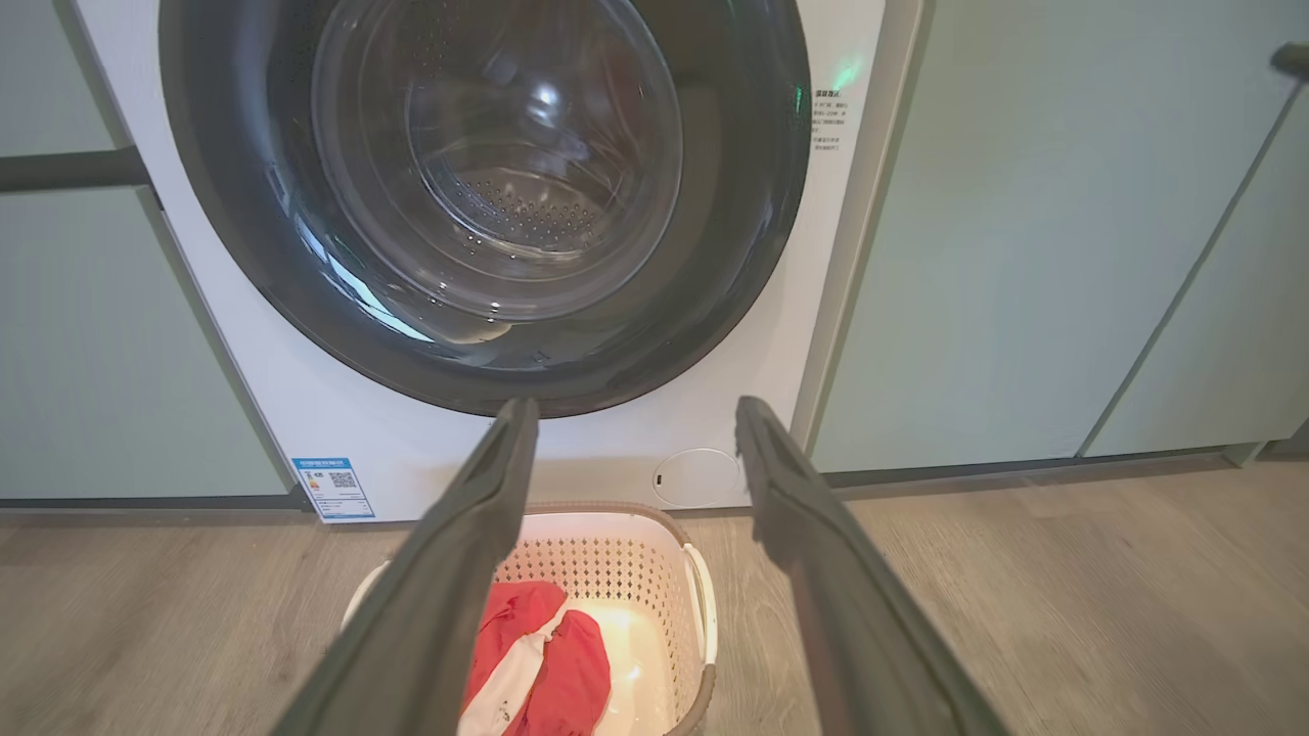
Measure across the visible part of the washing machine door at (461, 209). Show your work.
Physical size ≈ 47.8 cm
Opposite edges: (205, 209), (798, 209)
Size in pixels = 798 - 205 = 593 px
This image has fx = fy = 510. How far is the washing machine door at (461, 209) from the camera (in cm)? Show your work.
Distance from the camera = focal length * physical size / size in pixels = 510 * 47.8 / 593 = 41.1 cm
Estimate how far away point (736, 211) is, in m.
0.417
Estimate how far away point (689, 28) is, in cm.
35.4
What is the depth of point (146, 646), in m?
0.542
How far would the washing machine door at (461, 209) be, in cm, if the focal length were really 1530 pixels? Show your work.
Distance from the camera = focal length * physical size / size in pixels = 1530 * 47.8 / 593 = 123.3 cm
